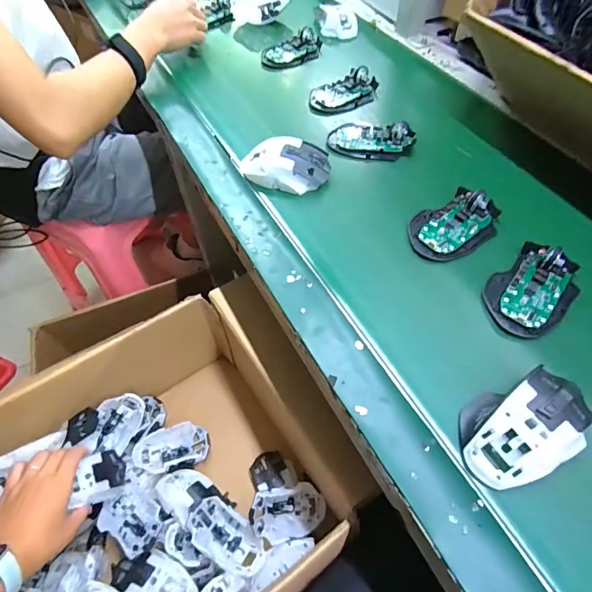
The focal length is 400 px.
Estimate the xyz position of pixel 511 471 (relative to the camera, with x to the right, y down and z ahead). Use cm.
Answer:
(16.8, 13.6, 31.0)

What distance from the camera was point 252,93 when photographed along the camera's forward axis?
0.640 metres

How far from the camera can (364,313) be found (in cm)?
41.6

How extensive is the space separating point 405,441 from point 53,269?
108.3 centimetres

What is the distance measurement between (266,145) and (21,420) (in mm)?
508

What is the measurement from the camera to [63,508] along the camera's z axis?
480mm

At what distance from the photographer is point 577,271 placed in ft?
1.390

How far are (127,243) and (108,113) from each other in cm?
39.2

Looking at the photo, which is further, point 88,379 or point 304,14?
point 304,14

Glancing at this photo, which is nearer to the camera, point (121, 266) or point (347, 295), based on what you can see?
point (347, 295)

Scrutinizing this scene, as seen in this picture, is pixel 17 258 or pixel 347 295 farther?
pixel 17 258

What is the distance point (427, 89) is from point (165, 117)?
1.330ft

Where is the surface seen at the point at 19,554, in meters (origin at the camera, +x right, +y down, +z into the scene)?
(-0.289, 0.270, 0.417)

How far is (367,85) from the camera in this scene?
62.7cm

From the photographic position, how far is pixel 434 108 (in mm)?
607

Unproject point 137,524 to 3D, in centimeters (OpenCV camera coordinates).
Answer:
(-22.9, 33.1, 57.8)

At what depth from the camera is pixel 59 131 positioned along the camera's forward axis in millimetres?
538

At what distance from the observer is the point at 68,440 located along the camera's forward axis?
1.925 ft

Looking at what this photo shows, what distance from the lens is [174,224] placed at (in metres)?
1.048

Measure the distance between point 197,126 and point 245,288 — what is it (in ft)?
0.797

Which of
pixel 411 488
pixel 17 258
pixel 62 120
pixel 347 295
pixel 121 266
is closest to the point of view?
pixel 411 488

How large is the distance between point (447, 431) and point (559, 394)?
0.095 metres

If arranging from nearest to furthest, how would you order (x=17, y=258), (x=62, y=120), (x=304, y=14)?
(x=62, y=120) < (x=304, y=14) < (x=17, y=258)
